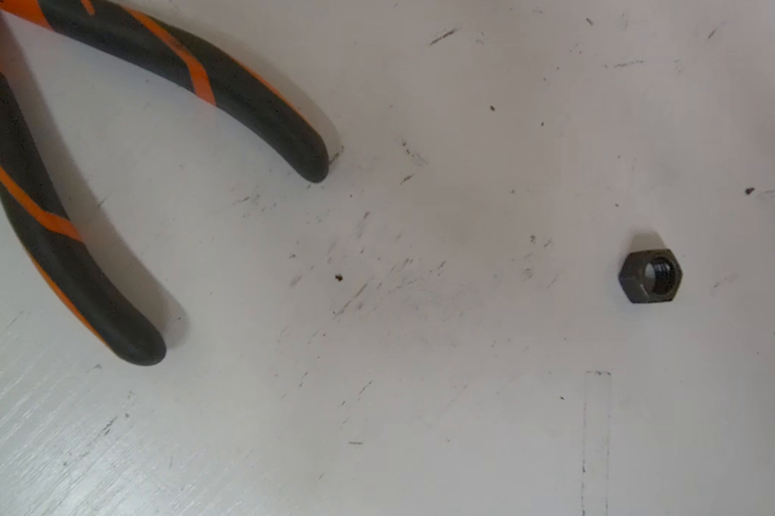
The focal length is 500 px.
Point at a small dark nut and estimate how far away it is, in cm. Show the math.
Pixel: (648, 275)
Opposite edges: (619, 279), (680, 274)
Span in pixels = √((680 − 619)² + (279 − 274)²) = 61 px
Real span ≈ 2.4 cm
Depth = focal length × real span / span in pixels = 500 × 2.4 / 61 = 19.7 cm
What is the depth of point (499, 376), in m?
0.20
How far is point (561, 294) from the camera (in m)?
0.21
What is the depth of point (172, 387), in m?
0.18
